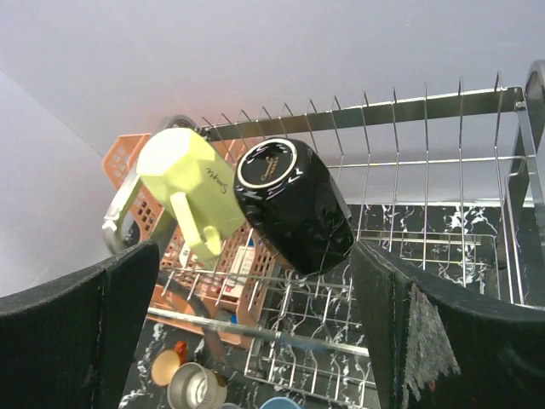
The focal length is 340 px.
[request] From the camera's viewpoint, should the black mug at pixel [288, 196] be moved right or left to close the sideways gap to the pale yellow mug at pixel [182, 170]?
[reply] Left
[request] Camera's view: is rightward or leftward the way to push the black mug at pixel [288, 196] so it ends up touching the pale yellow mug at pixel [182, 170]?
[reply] Leftward
